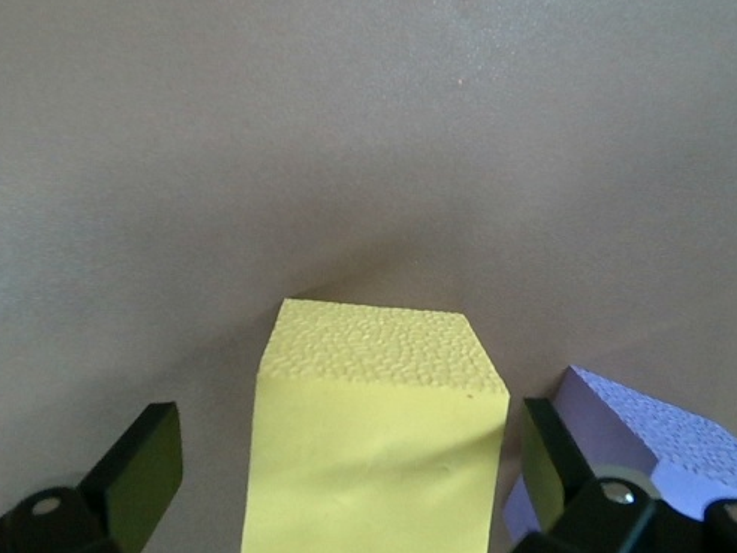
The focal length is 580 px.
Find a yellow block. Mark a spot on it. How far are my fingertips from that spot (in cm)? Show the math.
Where the fingertips would meet: pixel (351, 410), depth ≈ 16.4 cm
Yellow block: pixel (380, 410), depth ≈ 13.8 cm
Ahead = object depth - fingertip depth = 13.8 - 16.4 = -2.6 cm
Right of the fingertips ≈ 0.9 cm
Down from the fingertips ≈ -0.9 cm
Straight-line distance = √(ahead² + right² + down²) = √((-2.6)² + 0.9² + (-0.9)²) = 2.9 cm
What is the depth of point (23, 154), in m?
0.18
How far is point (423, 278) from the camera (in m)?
0.19
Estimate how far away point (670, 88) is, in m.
0.19
